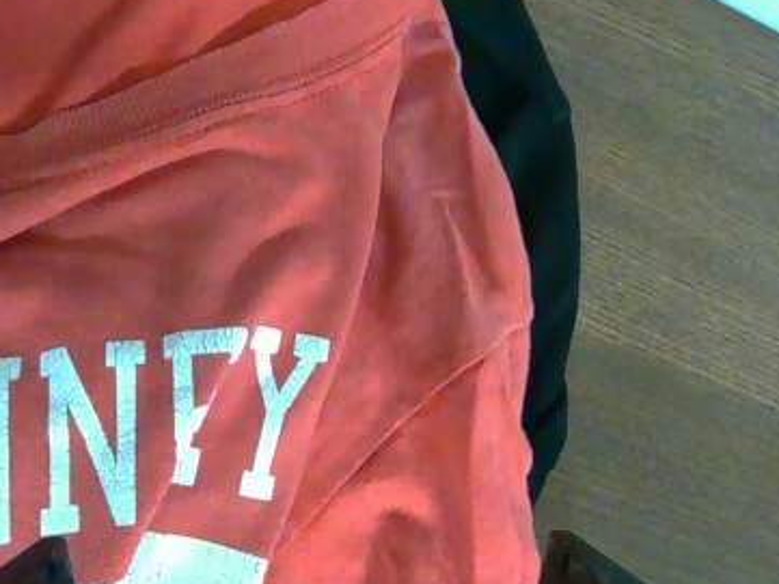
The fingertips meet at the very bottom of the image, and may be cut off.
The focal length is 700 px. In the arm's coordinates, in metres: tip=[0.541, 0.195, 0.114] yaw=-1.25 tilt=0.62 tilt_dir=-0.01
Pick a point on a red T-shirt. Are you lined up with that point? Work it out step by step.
Red T-shirt: pixel (74, 261)
Spot straight below the gripper: (237, 503)
Offset right in the image ≈ -0.040 m
Offset up in the image ≈ 0.058 m
Image right, in the arm's axes = (cos(yaw), sin(yaw)) = (cos(-1.25), sin(-1.25)) = (0.315, -0.949)
Image up, in the arm's axes = (-sin(yaw), cos(yaw)) = (0.949, 0.315)
Move = offset right · image right + offset up · image up = -0.040 · (0.315, -0.949) + 0.058 · (0.949, 0.315) = (0.042, 0.056) m
Goal = tip + move = (0.541, 0.195) + (0.042, 0.056) = (0.583, 0.251) m
Length of the move = √(0.042² + 0.056²) = 0.070 m
Lined up (within 0.02 m)? 0.070 ≥ 0.02, so no
